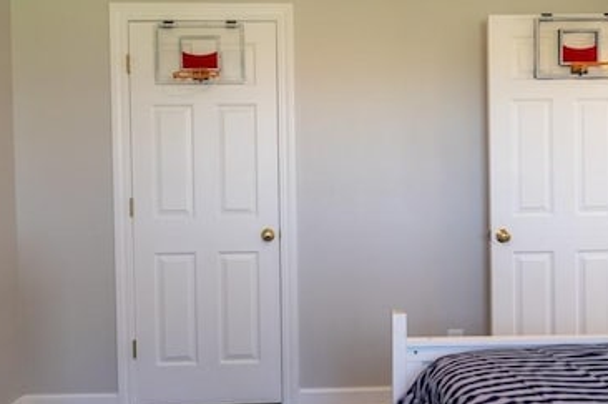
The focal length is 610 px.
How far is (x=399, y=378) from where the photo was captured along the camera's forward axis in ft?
5.54

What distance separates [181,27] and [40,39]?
2.29ft

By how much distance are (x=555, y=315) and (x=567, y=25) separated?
1.43m

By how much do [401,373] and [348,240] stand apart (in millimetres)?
1473

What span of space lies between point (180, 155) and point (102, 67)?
0.58m

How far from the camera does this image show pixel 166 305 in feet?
10.2

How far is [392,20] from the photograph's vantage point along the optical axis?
3.14 meters

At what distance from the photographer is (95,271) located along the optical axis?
3108 millimetres

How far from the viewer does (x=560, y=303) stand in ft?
9.69

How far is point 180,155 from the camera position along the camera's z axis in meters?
3.11

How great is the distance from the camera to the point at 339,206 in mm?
3136

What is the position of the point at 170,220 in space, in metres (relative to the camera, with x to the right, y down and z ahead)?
(-0.68, 0.10, 3.11)

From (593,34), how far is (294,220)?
1.73 metres

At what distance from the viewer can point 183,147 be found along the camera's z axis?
3.11 m

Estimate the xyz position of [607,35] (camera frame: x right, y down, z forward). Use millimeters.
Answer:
(1488, -812, 2962)

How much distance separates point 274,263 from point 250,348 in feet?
1.50

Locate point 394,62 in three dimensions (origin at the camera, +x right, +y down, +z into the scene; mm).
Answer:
(467, -712, 3134)

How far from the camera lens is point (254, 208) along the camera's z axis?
10.2 feet
